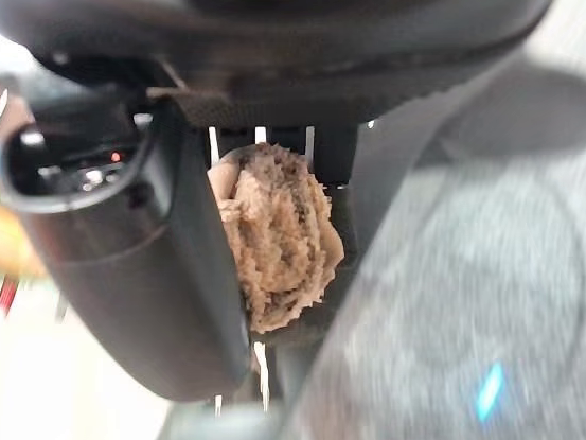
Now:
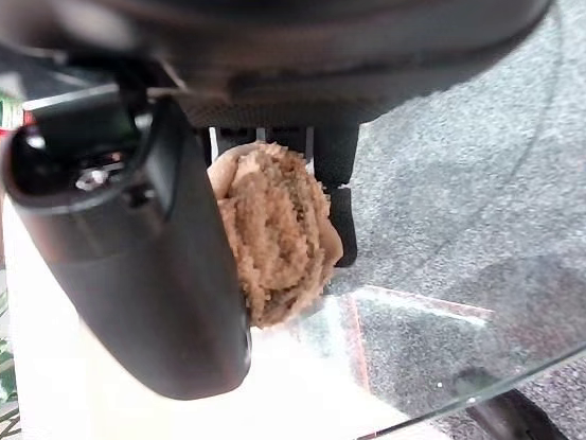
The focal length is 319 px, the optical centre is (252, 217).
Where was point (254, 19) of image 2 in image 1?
on the gripper
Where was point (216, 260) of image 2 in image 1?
on the gripper
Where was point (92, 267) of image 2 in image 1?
on the gripper
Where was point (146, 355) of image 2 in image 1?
on the gripper
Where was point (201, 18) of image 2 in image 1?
on the gripper
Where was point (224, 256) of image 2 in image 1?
on the gripper
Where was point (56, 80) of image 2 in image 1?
moved
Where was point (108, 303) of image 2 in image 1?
on the gripper
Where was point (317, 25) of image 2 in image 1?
on the gripper
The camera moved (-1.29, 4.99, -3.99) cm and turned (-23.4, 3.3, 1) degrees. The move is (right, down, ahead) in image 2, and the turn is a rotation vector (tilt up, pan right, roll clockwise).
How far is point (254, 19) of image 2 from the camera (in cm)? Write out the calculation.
In image 1: it moves with the camera, so can't triangulate
Depth by eye ≈ 4.6 cm
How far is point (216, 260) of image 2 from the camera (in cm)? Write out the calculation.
In image 1: it moves with the camera, so can't triangulate
Depth by eye ≈ 7.6 cm
